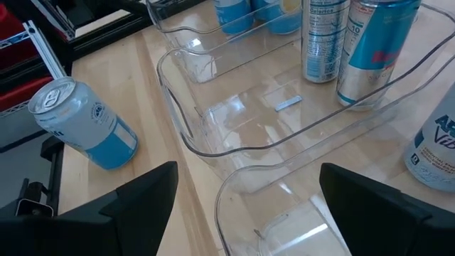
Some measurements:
the blue-tabbed soda can at [68, 109] grip opening ... 6.1cm
the blue-tabbed soda can at [68, 109] camera distance ... 24.2cm
